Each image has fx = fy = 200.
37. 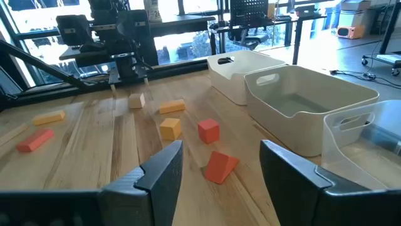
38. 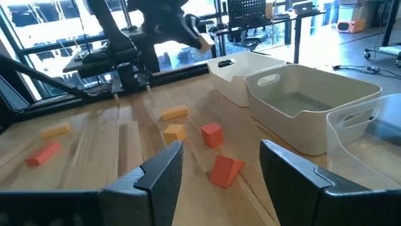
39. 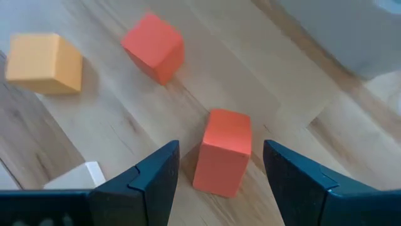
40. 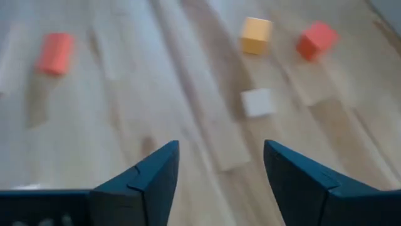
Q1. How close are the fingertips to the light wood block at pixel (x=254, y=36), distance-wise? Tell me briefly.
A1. Estimated at 180 mm.

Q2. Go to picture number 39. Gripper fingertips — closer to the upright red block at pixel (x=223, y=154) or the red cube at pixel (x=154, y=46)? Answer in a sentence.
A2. The upright red block is nearer.

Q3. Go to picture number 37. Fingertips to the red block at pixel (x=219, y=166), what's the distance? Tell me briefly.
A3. Around 188 mm, I'd say.

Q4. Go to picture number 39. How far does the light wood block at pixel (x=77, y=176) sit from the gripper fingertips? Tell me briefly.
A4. Estimated at 95 mm.

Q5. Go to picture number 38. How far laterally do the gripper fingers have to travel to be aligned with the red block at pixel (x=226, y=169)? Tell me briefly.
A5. 20 mm to the right.

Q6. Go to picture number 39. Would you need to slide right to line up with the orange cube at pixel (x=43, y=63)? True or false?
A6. False.

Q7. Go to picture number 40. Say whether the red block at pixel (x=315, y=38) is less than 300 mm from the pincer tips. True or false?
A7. True.

